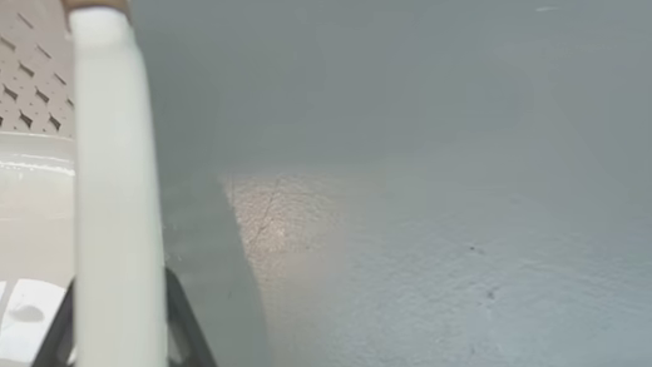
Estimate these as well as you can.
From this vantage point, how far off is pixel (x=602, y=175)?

Somewhere near 0.261 m.

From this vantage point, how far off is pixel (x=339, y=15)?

Somewhere near 0.275 m.

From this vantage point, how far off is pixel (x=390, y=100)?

Somewhere near 0.268 m.

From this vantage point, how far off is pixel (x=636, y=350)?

Somewhere near 0.239 m.

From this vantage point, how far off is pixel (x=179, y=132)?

Somewhere near 0.239 m.

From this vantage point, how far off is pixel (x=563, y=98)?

Somewhere near 0.270 m.

